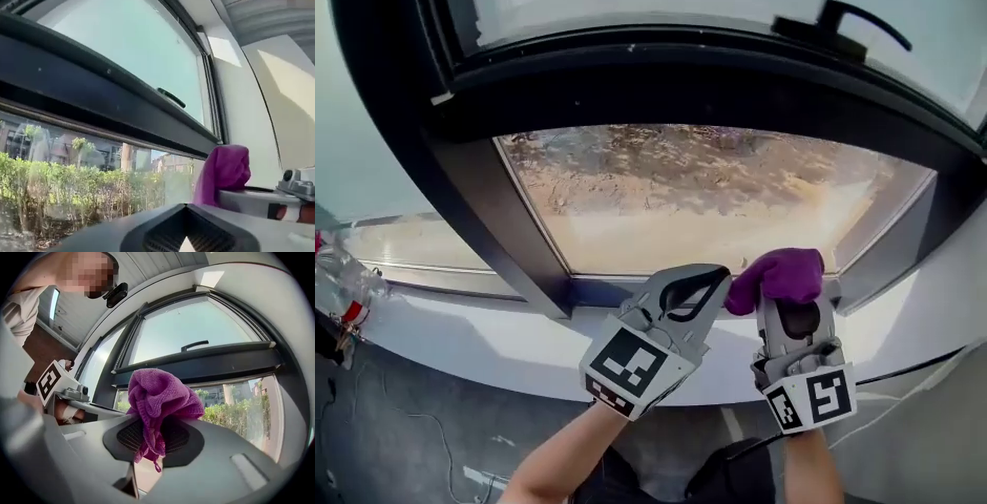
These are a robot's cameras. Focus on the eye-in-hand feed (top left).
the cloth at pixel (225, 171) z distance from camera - 9 centimetres
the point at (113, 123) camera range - 23 centimetres
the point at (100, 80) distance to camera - 19 centimetres
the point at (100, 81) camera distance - 19 centimetres
